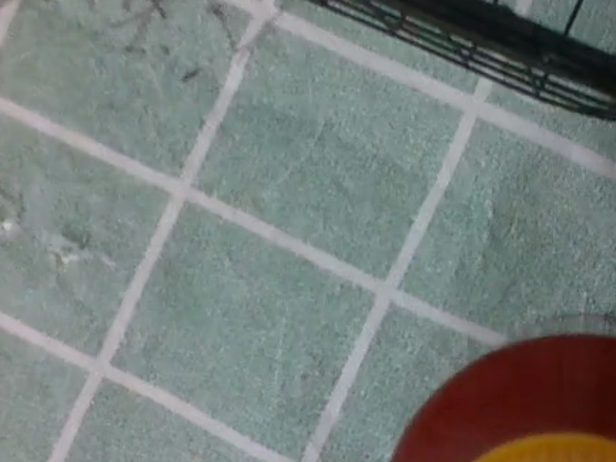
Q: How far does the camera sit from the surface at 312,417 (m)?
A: 0.266 metres
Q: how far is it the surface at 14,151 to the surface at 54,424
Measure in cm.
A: 5.8 centimetres
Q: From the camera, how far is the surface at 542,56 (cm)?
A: 13.7 centimetres
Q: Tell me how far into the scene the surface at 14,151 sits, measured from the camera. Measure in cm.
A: 28.1 centimetres
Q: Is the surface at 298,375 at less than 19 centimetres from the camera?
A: No
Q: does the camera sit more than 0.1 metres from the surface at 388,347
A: Yes
